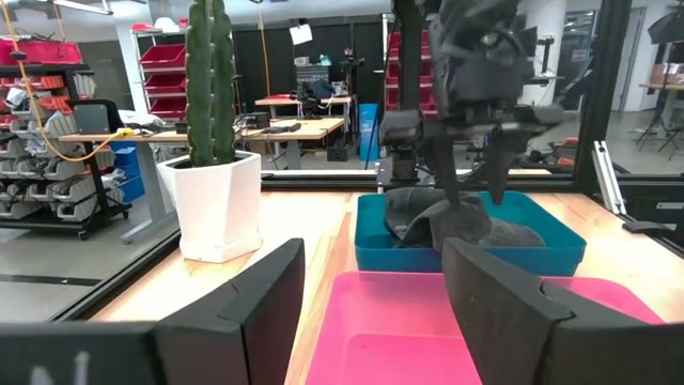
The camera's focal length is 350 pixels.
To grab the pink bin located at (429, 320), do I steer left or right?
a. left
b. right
b

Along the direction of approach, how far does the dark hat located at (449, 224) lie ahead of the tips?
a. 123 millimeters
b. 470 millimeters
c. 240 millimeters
c

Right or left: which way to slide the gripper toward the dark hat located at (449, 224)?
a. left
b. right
b

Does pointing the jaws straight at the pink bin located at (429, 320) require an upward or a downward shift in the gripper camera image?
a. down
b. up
a

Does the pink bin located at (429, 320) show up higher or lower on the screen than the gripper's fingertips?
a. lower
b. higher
a

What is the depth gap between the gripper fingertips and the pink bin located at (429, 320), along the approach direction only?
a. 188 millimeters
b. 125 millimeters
a

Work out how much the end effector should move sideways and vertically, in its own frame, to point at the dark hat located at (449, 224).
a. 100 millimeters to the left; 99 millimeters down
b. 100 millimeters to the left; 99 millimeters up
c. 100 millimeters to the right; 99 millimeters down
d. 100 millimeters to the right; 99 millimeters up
c

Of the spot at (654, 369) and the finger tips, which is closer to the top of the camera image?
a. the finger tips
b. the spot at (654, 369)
a

